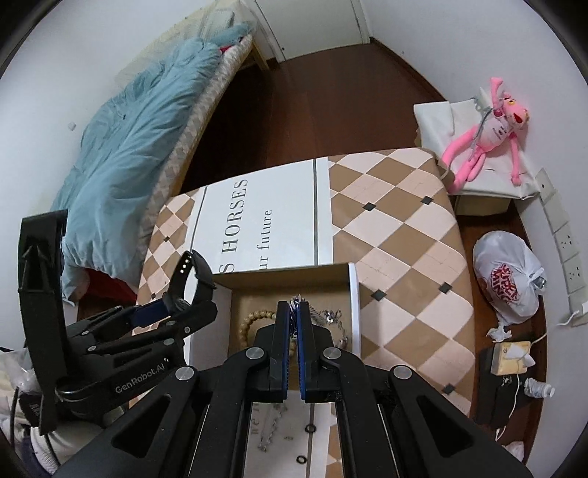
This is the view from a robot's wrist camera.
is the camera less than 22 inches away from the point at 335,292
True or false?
True

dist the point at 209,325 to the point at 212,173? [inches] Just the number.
44.6

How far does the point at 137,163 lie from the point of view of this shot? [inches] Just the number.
18.0

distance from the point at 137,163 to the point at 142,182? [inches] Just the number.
2.2

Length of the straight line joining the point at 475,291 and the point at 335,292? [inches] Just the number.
23.5

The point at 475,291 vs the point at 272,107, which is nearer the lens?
point at 475,291

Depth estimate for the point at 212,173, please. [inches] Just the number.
46.8

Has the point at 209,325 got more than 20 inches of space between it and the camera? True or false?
False

